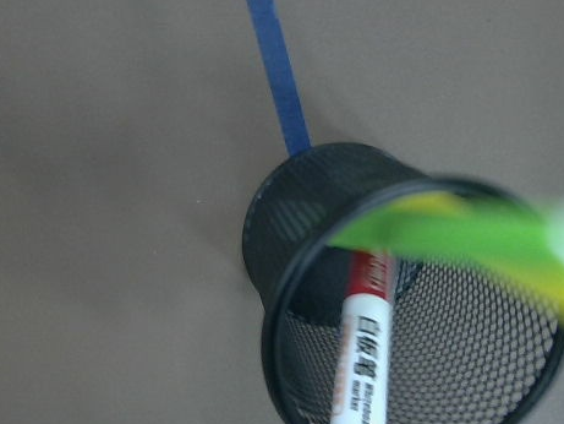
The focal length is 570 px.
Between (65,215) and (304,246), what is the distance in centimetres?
11.9

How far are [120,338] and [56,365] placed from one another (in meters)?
0.03

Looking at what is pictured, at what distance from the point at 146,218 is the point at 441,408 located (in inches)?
5.27

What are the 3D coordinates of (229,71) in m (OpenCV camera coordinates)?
(-0.020, -0.054, 0.221)

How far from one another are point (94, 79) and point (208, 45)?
44 mm

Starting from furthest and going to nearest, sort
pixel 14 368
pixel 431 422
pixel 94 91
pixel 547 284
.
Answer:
pixel 14 368 > pixel 94 91 > pixel 431 422 > pixel 547 284

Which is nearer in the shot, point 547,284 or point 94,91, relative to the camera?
point 547,284

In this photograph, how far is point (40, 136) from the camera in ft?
0.71

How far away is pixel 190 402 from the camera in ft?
0.84

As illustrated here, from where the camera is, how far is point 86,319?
238mm

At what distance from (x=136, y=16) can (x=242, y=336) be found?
0.449ft

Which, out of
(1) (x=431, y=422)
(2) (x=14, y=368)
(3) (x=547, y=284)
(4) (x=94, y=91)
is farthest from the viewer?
(2) (x=14, y=368)

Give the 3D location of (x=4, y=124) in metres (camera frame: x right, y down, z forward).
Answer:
(-0.102, -0.032, 0.214)

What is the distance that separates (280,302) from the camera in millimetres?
149

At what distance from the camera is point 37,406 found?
0.24m

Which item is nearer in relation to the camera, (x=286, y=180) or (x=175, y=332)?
(x=286, y=180)

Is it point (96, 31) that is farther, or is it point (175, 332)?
point (175, 332)

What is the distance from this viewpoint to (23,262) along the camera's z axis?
22.8 centimetres

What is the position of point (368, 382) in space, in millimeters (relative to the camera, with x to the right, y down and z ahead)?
(24, 48, 158)

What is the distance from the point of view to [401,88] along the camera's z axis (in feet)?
0.76

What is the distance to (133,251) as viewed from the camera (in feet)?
0.77

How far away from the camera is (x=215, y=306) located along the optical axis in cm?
24.5

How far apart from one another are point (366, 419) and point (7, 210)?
15.7 centimetres
